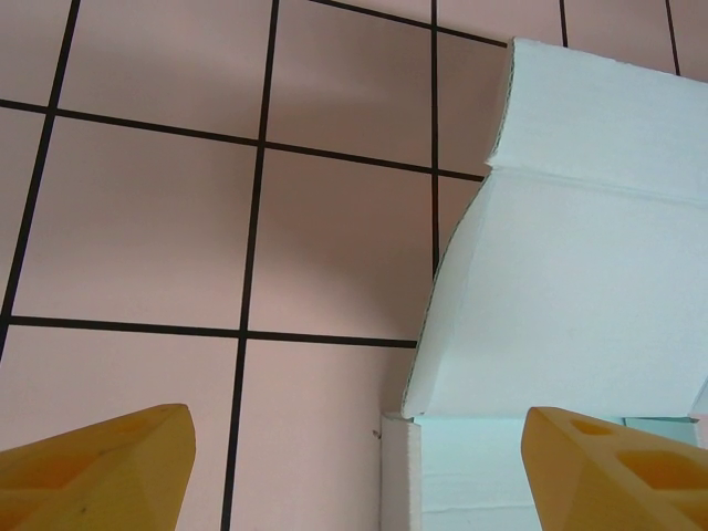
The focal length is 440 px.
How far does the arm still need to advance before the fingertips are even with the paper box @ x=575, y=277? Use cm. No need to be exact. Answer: The paper box @ x=575, y=277 is 8 cm ahead.
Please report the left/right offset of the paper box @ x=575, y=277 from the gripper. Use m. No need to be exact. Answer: Maybe 0.08 m right.
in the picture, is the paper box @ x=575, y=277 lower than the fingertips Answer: No.
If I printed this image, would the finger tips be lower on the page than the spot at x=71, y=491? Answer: No.
